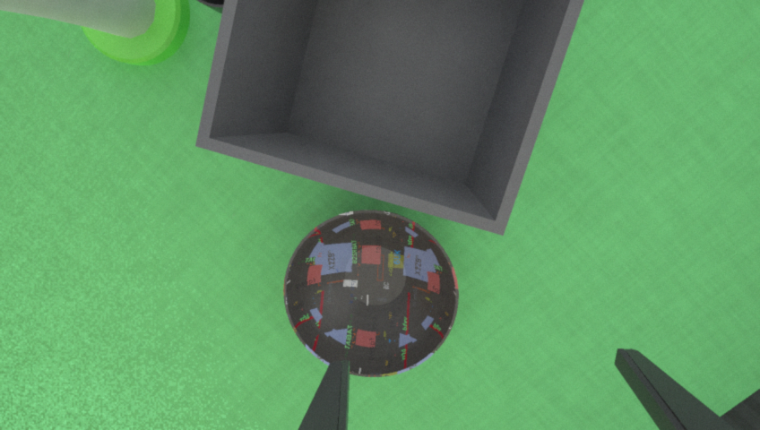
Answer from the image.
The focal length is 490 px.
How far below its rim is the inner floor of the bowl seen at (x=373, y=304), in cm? 5.3
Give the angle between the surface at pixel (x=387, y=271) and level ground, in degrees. 0
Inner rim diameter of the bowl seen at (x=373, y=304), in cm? 13.7
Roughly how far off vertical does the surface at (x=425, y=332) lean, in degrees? 33
